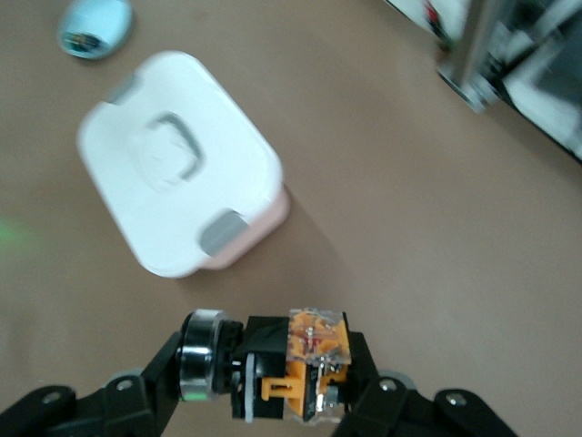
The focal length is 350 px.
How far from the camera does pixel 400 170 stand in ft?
1.874

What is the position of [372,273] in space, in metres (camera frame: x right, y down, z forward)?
(0.122, 0.083, 0.545)

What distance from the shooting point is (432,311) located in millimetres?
510

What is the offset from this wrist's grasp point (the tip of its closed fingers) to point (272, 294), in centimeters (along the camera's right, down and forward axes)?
(-2.3, 6.2, 41.2)

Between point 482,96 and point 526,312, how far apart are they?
0.336 m

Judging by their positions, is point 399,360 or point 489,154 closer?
point 399,360

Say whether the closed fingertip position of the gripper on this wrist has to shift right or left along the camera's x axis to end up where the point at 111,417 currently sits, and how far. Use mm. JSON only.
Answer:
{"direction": "left", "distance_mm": 40}

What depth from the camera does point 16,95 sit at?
868mm

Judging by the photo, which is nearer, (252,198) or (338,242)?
(252,198)

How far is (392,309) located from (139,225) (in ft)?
1.260

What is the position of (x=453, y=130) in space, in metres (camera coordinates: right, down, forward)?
(0.258, -0.144, 0.564)

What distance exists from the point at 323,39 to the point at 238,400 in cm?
68.6

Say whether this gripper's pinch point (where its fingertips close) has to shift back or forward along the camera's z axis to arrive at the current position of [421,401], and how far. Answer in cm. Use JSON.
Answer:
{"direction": "back", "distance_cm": 5.3}

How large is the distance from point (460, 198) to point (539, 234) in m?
0.116

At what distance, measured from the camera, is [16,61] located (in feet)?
2.951

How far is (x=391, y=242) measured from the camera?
1.796 feet

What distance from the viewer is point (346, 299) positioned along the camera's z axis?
0.546 meters

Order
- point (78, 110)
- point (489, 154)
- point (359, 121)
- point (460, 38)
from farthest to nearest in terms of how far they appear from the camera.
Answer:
1. point (78, 110)
2. point (359, 121)
3. point (489, 154)
4. point (460, 38)

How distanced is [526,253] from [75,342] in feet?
2.544

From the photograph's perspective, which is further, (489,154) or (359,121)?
(359,121)

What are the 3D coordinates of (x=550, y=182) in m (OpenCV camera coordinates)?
(0.376, -0.055, 0.509)

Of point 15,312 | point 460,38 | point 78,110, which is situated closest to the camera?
point 460,38

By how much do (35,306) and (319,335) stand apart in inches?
30.42

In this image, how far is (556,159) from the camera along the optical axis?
1.690ft

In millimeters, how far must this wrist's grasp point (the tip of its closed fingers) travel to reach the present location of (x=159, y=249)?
345

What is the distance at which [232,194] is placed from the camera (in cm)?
46.1

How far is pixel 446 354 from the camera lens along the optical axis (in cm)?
49.2
